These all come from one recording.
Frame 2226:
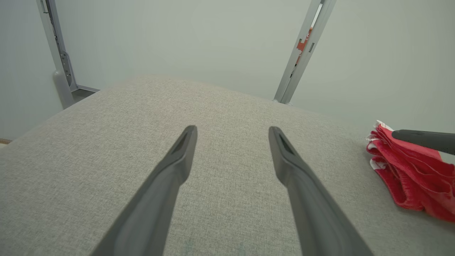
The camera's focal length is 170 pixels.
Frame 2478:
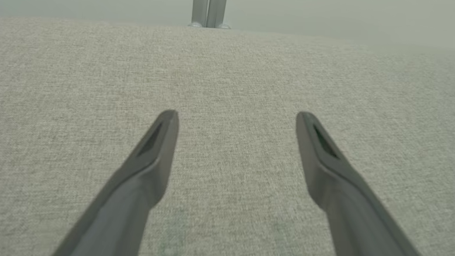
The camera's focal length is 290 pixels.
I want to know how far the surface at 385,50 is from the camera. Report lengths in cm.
Approximately 35.7 centimeters
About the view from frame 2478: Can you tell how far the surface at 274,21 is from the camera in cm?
Approximately 67.2 centimeters
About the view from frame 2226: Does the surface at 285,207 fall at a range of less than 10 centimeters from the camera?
No
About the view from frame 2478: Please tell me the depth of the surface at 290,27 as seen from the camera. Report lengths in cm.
Approximately 69.2 centimeters
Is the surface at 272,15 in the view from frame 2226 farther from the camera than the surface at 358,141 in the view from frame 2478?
Yes
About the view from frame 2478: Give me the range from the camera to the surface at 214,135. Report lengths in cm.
Approximately 18.0 centimeters
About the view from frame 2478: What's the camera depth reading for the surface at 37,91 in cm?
Approximately 18.6 centimeters
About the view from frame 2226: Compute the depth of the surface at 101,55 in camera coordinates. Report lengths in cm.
Approximately 76.4 centimeters
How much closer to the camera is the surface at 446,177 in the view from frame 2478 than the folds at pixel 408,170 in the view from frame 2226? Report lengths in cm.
3.8 centimeters
